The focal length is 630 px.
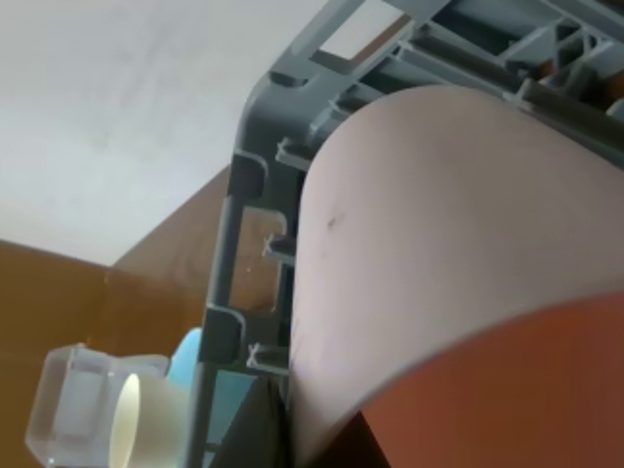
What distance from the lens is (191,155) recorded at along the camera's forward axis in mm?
719

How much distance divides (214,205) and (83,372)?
0.34 m

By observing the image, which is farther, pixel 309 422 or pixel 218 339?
pixel 218 339

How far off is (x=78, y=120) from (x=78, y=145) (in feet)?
0.23

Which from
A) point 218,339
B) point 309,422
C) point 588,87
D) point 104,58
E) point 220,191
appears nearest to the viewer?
point 309,422

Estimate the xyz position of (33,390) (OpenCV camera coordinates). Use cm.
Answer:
(-53.9, 30.1, 120.3)

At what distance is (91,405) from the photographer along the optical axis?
0.88m

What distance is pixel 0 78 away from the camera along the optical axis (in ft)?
2.01

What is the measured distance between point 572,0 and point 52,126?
634mm

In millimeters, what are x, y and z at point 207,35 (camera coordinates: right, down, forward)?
(-85, -160, 492)

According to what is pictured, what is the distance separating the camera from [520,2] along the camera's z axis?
0.882 feet

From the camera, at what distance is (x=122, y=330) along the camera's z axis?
1.01 metres

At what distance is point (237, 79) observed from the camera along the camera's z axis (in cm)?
55.0

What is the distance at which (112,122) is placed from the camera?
0.67 m

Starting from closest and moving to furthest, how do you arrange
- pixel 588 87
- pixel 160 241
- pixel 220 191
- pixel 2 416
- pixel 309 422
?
pixel 309 422 < pixel 588 87 < pixel 220 191 < pixel 160 241 < pixel 2 416

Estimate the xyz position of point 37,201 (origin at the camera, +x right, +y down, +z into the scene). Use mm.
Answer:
(-433, -52, 966)

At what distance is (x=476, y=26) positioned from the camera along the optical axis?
0.29m

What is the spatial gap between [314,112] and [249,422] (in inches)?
12.29

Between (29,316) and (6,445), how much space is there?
0.788 feet

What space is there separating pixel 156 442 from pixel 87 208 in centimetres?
60.6

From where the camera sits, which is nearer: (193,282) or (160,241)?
(193,282)

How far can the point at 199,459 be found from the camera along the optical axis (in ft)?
1.02
